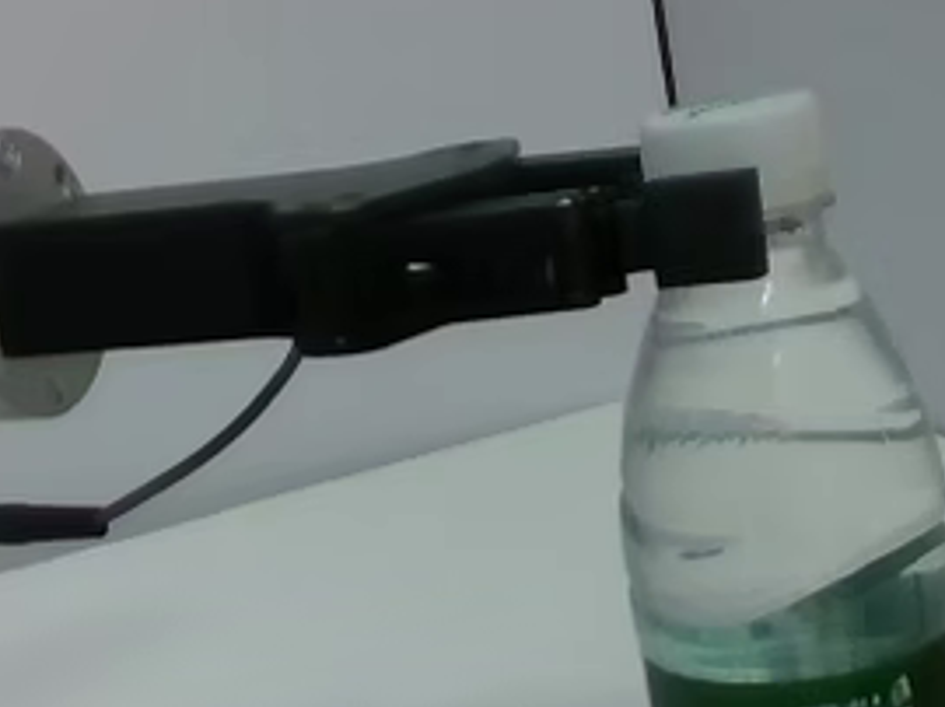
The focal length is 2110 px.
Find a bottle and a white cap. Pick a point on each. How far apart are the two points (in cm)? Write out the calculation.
Bottle: at (792, 575), depth ≈ 35.7 cm
White cap: at (771, 131), depth ≈ 34.6 cm
Offset in the image plane ≈ 7.3 cm
Depth offset = 35.7 - 34.6 = 1.1 cm
Distance = sqrt(offset in the image plane^2 + depth offset^2) = sqrt(7.3^2 + 1.1^2) = 7.4 cm
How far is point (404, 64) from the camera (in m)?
0.854
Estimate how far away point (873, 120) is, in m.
0.778
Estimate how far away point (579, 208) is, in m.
0.343
